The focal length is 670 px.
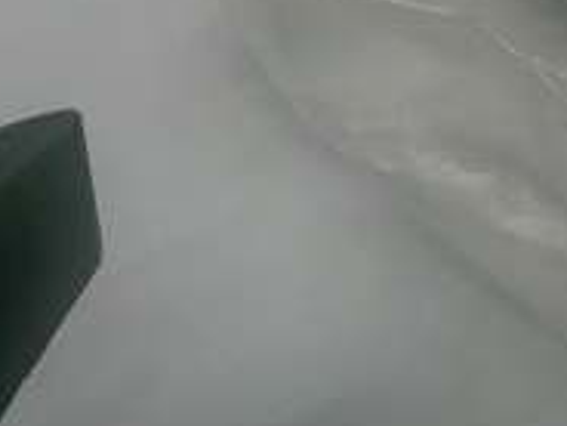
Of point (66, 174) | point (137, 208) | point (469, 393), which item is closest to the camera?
point (66, 174)

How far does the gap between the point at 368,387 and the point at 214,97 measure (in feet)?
0.30

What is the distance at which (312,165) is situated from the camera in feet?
0.54

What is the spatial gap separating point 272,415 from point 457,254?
0.05 m

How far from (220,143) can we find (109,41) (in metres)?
0.06

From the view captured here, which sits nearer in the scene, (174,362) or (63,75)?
(174,362)

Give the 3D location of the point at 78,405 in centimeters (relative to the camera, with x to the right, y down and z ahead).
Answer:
(-3.7, 3.5, 13.1)

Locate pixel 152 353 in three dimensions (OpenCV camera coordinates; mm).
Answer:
(-25, 27, 137)

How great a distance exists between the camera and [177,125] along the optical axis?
177 millimetres

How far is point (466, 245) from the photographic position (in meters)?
0.14

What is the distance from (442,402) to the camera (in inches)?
4.97

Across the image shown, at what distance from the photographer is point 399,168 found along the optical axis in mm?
145

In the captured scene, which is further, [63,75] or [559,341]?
[63,75]

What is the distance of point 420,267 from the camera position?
0.14m

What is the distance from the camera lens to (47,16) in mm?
209

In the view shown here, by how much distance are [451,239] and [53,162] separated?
3.42 inches

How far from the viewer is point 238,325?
0.14m

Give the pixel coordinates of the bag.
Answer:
(565, 44)
